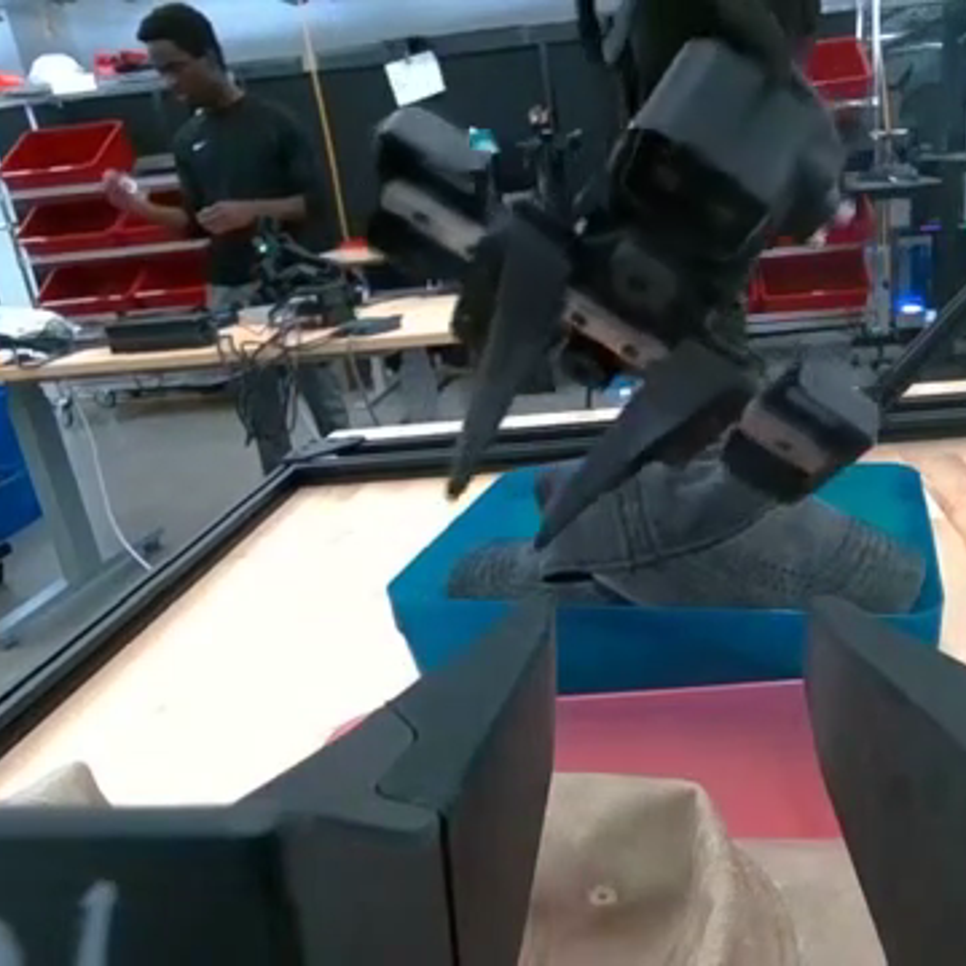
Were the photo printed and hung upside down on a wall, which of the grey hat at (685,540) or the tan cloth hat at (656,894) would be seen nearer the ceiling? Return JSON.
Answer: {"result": "the tan cloth hat"}
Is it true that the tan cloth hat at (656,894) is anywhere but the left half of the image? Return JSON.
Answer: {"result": "yes"}
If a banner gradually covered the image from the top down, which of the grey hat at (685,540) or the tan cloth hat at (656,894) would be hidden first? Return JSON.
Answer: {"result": "the grey hat"}
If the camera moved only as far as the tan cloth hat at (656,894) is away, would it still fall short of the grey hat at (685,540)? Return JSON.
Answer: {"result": "yes"}
